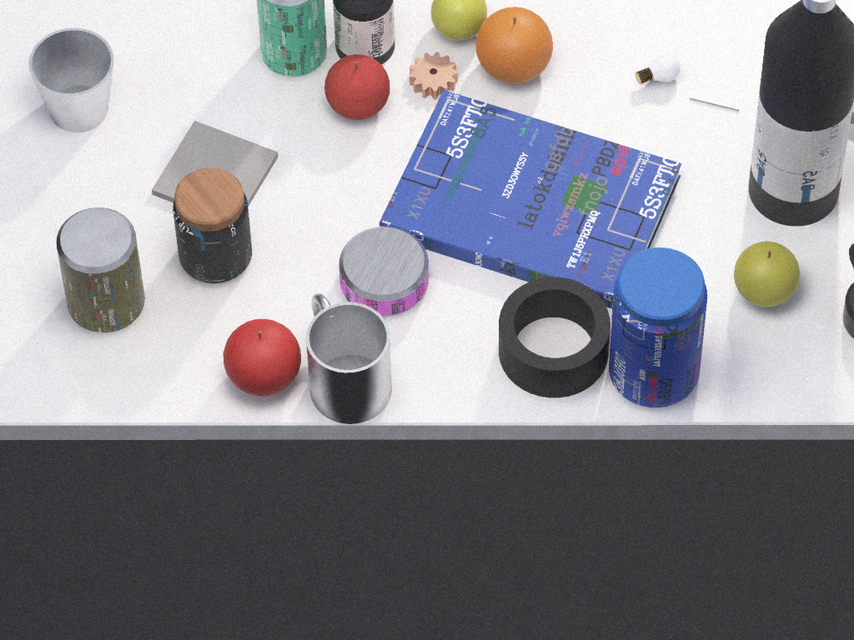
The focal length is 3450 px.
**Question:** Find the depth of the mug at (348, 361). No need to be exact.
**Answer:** I'd estimate 324 centimeters.

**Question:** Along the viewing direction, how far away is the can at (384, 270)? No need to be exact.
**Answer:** 326 centimeters or so.

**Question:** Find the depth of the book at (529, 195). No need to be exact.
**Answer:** The camera is 332 centimeters from the book at (529, 195).

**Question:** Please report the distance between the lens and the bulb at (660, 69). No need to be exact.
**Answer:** I'd estimate 340 centimeters.

